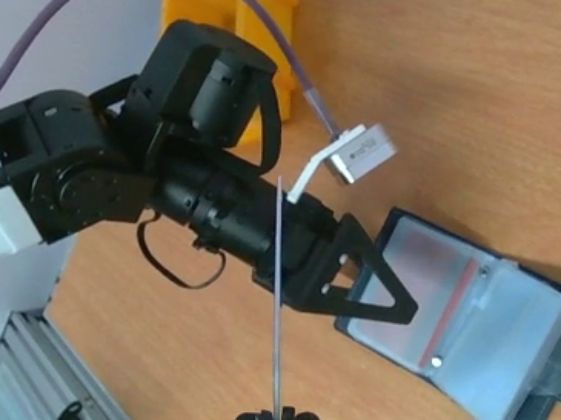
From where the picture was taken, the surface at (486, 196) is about 432 mm away.
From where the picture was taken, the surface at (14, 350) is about 815 mm away.
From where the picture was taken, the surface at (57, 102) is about 358 mm away.
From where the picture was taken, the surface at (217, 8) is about 657 mm away.
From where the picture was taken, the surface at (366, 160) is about 402 mm away.
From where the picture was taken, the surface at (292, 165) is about 561 mm away.
